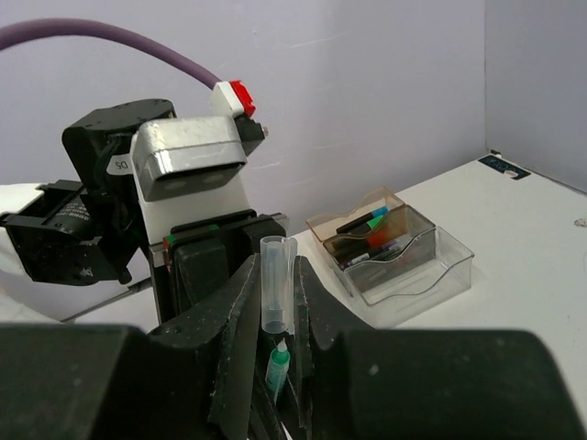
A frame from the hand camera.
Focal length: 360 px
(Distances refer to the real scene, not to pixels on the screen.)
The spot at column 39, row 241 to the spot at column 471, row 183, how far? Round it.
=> ~0.70 m
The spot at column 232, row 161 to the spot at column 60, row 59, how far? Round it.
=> ~0.53 m
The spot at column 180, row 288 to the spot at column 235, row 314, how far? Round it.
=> ~0.10 m
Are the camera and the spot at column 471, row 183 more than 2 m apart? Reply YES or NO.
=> NO
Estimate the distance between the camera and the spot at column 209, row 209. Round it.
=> ~0.19 m
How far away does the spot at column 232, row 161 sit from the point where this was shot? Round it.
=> ~0.15 m
